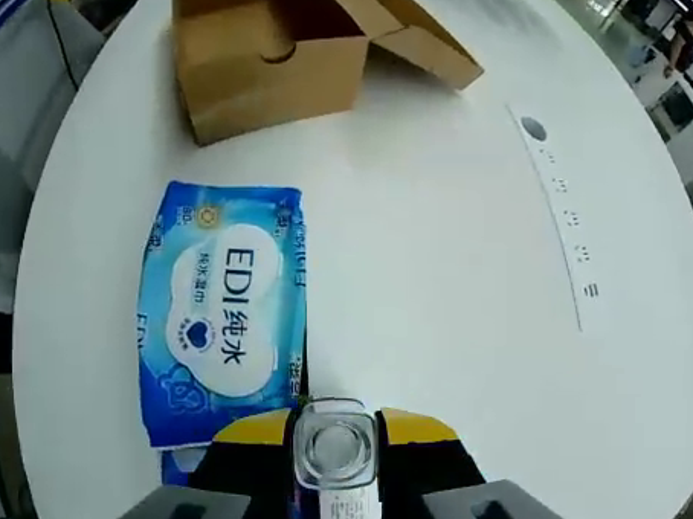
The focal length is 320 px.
What distance is the spot at (490, 455) from the camera at in inches?
Approximately 8.2 inches.
The spot at (313, 425) and the spot at (217, 151): which one is nearer to the camera?
The spot at (313, 425).
Is the spot at (530, 487) nearer the camera than the spot at (551, 212), or is it the reverse?
The spot at (530, 487).
